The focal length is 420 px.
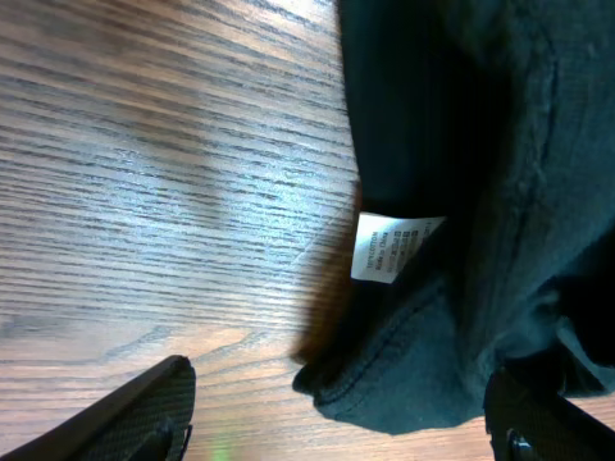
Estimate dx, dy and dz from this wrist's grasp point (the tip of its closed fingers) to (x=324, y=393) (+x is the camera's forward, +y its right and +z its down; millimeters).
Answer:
(41, -2, 19)

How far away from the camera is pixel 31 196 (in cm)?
10.2

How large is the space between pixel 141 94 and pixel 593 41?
0.091 meters

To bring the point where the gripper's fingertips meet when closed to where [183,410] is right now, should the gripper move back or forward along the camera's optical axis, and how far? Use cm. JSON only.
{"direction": "back", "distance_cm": 2.1}

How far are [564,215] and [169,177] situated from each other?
3.69 inches

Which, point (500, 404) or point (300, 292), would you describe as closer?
point (500, 404)

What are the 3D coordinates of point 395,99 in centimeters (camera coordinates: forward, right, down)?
(9.3, 2.0, -3.0)

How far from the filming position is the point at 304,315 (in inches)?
5.67

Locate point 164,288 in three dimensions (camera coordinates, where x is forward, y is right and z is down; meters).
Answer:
(0.127, -0.042, 0.017)

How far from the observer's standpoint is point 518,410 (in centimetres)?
6.6

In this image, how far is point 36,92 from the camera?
3.43 inches

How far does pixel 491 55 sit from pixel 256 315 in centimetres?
10.3

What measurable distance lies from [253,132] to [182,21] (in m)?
0.026

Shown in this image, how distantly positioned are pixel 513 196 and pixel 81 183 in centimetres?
10.0

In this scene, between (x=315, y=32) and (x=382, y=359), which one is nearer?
(x=315, y=32)

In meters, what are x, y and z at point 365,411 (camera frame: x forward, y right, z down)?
(0.140, 0.020, 0.062)

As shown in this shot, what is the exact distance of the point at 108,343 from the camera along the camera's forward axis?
14.1 cm

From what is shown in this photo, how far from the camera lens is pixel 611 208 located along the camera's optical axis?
91 mm

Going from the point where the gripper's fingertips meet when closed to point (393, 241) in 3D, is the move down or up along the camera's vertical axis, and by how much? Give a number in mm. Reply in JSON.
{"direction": "up", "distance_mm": 31}

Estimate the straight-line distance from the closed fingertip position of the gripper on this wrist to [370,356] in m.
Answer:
0.030

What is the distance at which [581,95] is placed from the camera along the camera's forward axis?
79 millimetres

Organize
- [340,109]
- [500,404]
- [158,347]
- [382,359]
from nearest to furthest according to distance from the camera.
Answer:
[500,404] < [340,109] < [382,359] < [158,347]

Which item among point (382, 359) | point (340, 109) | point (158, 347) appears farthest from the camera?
point (158, 347)

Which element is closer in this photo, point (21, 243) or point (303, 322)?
point (21, 243)

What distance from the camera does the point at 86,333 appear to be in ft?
0.446

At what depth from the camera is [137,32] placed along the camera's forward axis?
8.2 centimetres

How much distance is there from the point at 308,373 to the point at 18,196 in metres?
0.108
